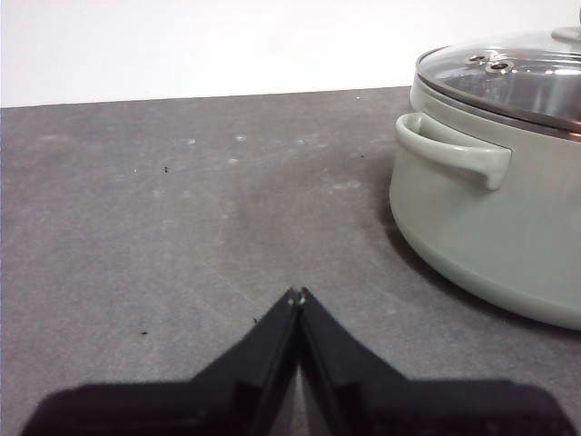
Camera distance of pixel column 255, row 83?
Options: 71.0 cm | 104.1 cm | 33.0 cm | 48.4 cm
71.0 cm
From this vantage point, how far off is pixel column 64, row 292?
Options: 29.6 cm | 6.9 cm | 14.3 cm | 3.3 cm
29.6 cm
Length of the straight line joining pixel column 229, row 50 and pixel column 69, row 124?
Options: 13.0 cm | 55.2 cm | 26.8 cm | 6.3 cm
26.8 cm
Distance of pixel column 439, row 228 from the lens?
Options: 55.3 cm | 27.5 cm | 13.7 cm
27.5 cm
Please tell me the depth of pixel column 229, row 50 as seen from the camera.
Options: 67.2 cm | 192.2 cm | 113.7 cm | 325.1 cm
67.2 cm
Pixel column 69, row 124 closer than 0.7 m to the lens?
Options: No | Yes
Yes
